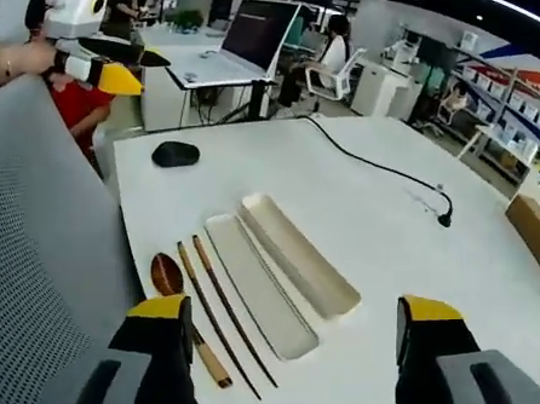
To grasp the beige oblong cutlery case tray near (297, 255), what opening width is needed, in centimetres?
5.8 centimetres
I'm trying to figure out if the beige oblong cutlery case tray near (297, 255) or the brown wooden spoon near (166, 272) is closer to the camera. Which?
the brown wooden spoon
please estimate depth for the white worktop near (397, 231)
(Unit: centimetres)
48.1 centimetres
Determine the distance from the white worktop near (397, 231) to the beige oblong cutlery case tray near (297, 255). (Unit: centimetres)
23.5 centimetres
